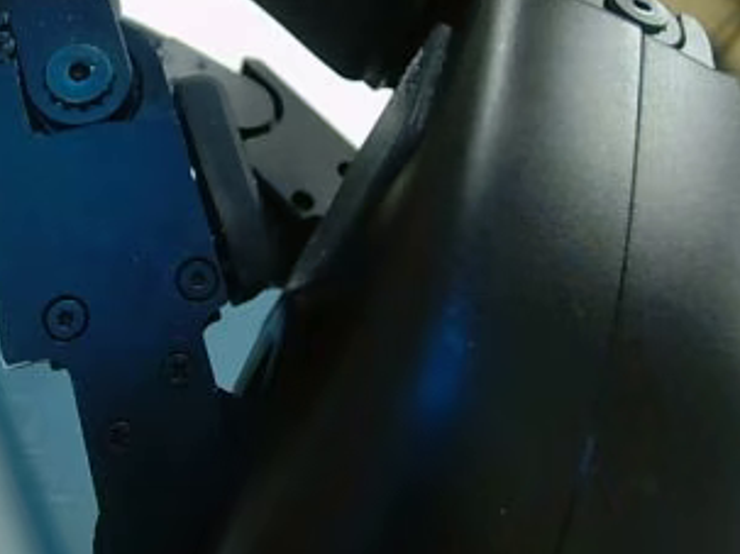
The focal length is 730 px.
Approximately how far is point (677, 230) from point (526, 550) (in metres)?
0.028

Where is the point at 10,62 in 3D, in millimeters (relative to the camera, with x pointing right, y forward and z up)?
(-36, 67, 21)

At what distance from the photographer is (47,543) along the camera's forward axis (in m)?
0.164

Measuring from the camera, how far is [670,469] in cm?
5.9

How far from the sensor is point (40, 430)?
0.174m

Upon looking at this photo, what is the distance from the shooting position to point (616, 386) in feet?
0.191

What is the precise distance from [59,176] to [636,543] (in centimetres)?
5.7

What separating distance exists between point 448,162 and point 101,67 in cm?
3.6

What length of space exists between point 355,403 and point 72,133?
1.50 inches

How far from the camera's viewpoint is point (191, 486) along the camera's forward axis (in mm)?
73

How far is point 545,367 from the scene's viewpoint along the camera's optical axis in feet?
0.187

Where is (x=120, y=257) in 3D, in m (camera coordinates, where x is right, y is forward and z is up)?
(-0.024, 0.071, 0.002)

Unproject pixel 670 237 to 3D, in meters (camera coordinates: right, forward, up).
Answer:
(0.024, 0.064, 0.004)

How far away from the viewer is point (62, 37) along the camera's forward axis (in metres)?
0.068

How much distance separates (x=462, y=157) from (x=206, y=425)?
1.41 inches

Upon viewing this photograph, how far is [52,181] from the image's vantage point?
0.225 ft

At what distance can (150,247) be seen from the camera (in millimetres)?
71
